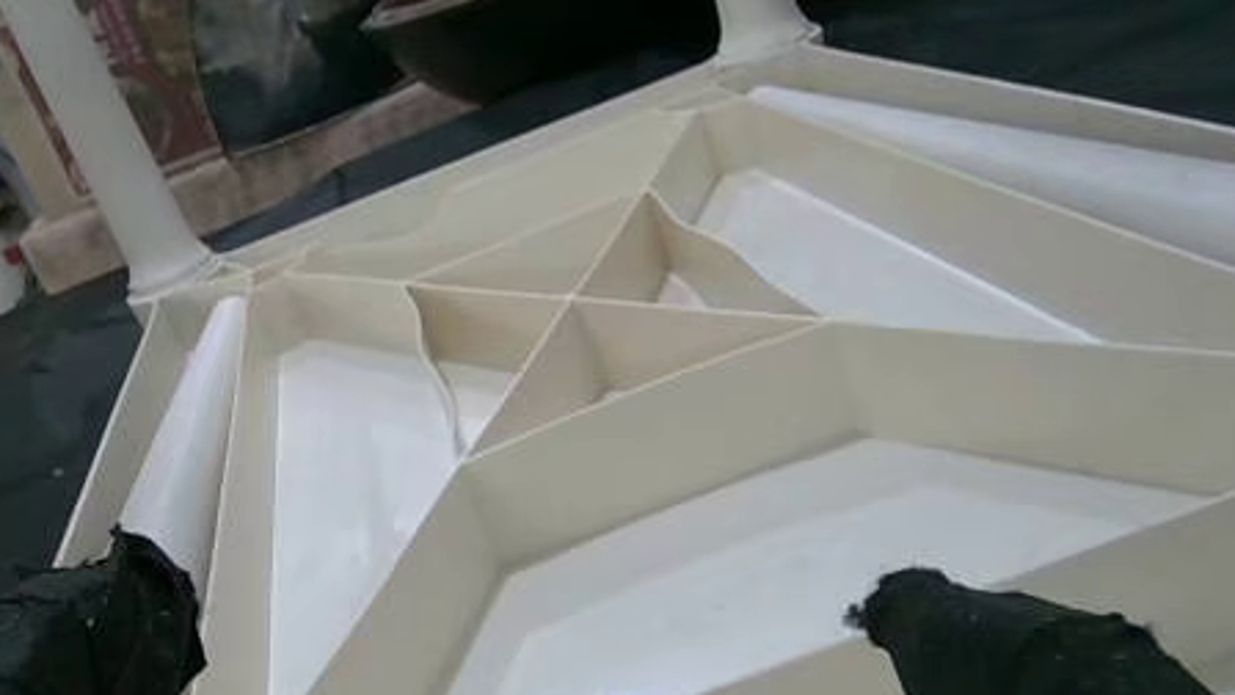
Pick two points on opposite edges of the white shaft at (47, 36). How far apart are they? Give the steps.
Physical size ≈ 3.2 cm
Endpoints: (21, 49), (84, 19)
Size in pixels = √((84 − 21)² + (49 − 19)²) = 70 px
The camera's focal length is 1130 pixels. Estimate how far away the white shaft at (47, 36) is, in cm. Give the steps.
Distance from the camera = focal length × physical size / size in pixels = 1130 × 3.2 / 70 = 51.7 cm
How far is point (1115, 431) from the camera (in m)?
0.234
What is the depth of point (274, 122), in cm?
110.2
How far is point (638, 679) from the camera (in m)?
0.241
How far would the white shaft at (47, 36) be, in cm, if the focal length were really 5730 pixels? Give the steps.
Distance from the camera = focal length × physical size / size in pixels = 5730 × 3.2 / 70 = 261.9 cm
